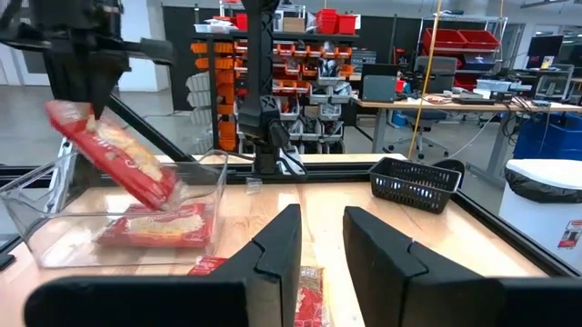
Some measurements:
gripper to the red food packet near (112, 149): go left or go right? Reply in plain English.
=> Compared with the jaws, the red food packet near (112, 149) is off to the left.
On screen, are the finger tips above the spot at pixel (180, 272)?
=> Yes.
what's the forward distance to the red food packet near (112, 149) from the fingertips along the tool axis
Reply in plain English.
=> To be level with the red food packet near (112, 149), the gripper must still advance 24.4 cm.
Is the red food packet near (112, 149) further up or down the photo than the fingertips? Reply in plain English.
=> In the photo, the red food packet near (112, 149) appears further up.
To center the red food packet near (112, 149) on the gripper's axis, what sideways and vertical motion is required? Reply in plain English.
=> To line the gripper up with the red food packet near (112, 149) in its own frame, it should move 23.3 cm to the left and 5.1 cm down.
